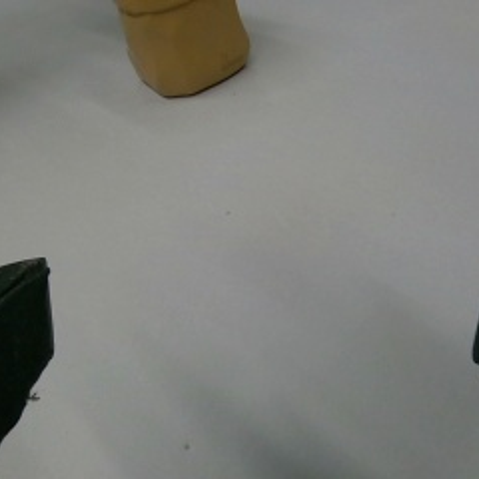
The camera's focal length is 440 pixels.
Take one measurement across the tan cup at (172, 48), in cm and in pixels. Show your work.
True size ≈ 8.1 cm
Endpoints: (128, 48), (248, 48)
Size in the image = 248 − 128 = 120 px
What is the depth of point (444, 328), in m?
0.158
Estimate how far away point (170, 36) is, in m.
0.265
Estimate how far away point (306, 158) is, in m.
0.233
